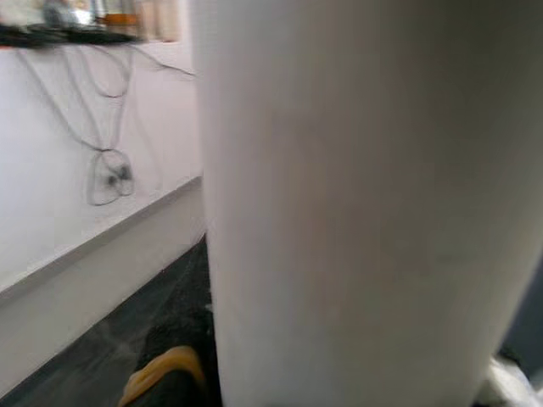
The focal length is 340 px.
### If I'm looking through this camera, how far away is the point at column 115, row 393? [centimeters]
Roughly 22.8cm from the viewpoint.

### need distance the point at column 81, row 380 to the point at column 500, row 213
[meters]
Somewhere around 0.277m.

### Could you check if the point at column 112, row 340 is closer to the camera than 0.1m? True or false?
False.

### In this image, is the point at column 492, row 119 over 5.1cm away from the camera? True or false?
False.

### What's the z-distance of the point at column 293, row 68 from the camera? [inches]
Close to 1.6in.

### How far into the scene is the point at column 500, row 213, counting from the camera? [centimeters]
Approximately 4.5cm.

